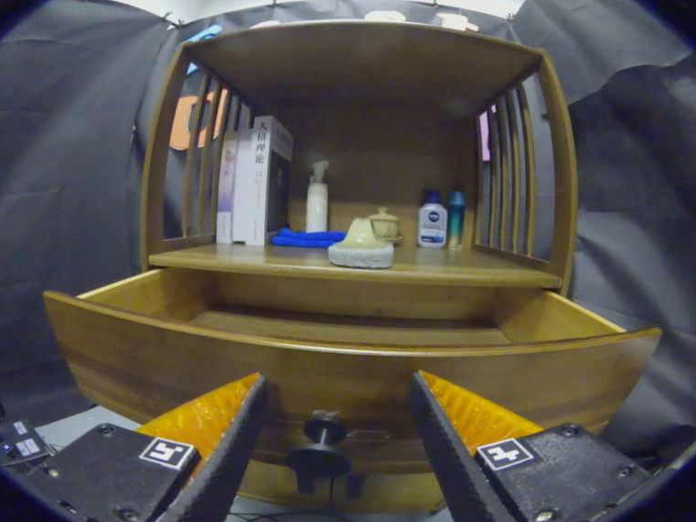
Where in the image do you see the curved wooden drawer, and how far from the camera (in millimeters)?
(336, 359), 143 millimeters

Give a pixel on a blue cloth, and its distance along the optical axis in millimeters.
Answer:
(305,238), 519 millimeters

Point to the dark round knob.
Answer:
[325, 435]

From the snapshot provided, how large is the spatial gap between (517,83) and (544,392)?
0.52m

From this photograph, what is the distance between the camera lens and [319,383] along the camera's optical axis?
0.478 feet

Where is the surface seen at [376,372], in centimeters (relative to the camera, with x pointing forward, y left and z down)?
(14.3, -1.5, 6.6)

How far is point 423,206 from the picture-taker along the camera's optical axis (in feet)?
2.05

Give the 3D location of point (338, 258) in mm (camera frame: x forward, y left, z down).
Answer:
(326, 10, -3)

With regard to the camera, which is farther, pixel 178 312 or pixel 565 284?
pixel 178 312

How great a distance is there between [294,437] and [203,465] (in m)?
0.11

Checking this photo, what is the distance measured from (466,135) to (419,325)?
513 mm

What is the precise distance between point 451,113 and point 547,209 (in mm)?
558

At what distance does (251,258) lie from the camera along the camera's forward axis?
0.36 m

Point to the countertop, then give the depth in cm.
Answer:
(465, 272), 32.6 cm

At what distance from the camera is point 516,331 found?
14.42 inches

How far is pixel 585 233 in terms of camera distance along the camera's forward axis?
73.5 cm

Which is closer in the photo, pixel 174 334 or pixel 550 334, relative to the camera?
pixel 174 334

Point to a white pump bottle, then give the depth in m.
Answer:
(318, 199), 0.608 m

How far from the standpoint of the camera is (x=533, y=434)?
0.220 feet

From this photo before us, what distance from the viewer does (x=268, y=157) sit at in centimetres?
47.7

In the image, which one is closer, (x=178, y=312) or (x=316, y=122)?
(x=178, y=312)

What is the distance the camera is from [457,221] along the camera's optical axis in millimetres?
628
